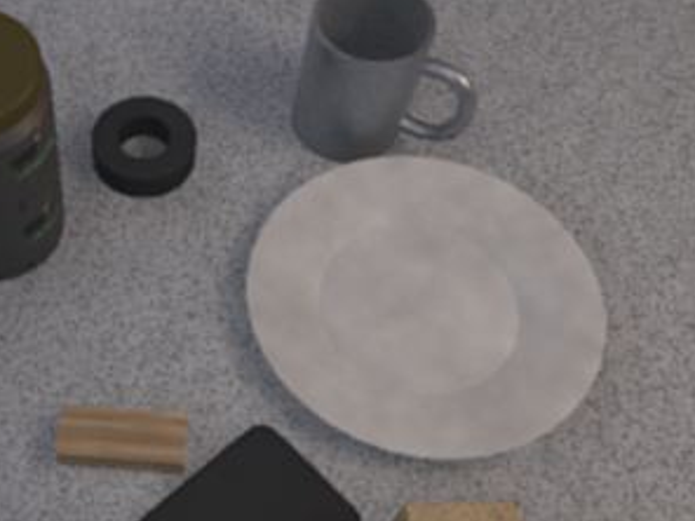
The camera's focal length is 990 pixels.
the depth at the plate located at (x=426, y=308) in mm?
575 millimeters
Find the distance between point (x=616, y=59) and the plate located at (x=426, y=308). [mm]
237 millimeters
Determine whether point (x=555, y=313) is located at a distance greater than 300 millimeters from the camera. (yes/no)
Yes
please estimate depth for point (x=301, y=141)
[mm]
628 millimeters
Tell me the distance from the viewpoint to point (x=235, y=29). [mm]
674 millimeters
